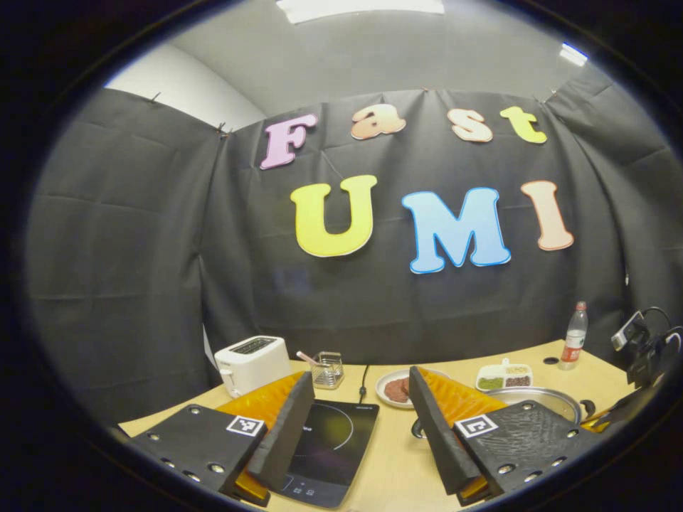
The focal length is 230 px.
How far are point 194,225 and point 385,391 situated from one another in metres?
1.157

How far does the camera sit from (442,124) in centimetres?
82.3

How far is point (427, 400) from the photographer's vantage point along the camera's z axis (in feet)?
0.314

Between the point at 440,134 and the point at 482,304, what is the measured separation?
84.3 centimetres

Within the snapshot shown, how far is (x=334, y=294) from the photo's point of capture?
33.38 inches

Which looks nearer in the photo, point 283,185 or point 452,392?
point 452,392

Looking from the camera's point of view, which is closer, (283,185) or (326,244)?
(326,244)

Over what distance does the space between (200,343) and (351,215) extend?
3.086 ft

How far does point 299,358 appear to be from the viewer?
0.866 meters

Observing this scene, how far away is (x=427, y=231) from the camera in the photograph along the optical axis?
30.30 inches

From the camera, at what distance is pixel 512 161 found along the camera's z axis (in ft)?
2.311

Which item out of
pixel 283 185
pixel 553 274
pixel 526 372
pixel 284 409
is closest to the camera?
pixel 284 409

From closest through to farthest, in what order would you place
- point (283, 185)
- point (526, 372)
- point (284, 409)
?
1. point (284, 409)
2. point (526, 372)
3. point (283, 185)

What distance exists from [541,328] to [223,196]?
1607 millimetres

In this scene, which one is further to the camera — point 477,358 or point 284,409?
point 477,358

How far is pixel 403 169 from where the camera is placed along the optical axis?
83.0cm

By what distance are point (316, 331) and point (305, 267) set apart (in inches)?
11.51

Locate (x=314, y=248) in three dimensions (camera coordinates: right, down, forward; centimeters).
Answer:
(-10.6, -3.3, 87.1)

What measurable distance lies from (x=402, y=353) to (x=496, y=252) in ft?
1.856

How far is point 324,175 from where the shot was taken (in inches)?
35.98

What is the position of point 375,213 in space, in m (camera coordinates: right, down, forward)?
(0.126, -0.182, 0.837)

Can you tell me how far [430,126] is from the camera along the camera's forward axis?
0.834 meters

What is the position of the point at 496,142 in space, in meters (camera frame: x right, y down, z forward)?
(0.694, -0.605, 0.737)
